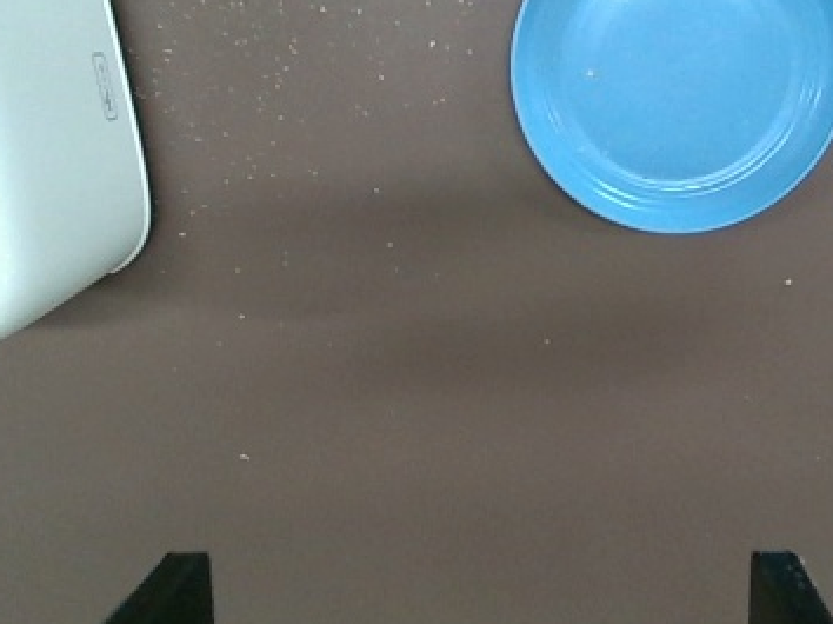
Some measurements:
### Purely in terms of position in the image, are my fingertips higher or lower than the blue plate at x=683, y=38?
lower

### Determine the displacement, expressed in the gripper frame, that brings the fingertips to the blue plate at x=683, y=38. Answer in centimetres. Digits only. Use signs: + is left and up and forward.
[-9.3, 14.0, 38.9]

